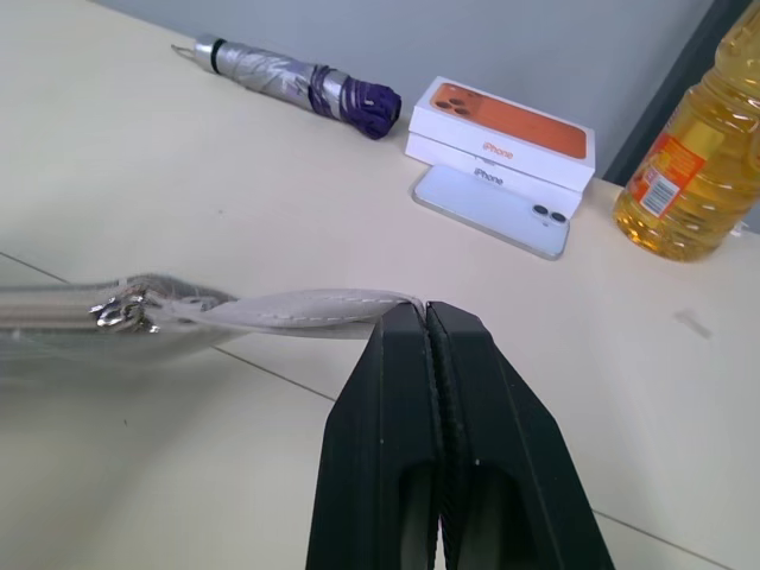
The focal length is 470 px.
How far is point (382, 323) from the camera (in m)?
0.085
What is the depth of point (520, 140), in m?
0.461
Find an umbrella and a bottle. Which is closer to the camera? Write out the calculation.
Umbrella: pixel (285, 74), depth ~ 51.6 cm
Bottle: pixel (695, 165), depth ~ 40.9 cm
Depths: 40.9 < 51.6
Answer: bottle
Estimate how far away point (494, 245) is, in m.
0.425
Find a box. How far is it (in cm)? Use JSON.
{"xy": [506, 130], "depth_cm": 47.2}
